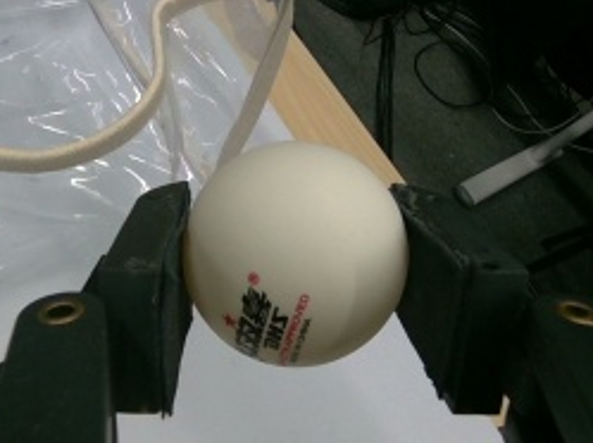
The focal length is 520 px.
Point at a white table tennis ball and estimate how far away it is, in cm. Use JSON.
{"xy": [294, 236], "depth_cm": 7.7}
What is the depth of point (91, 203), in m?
0.343
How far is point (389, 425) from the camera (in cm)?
33.8
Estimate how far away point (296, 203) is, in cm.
8.0
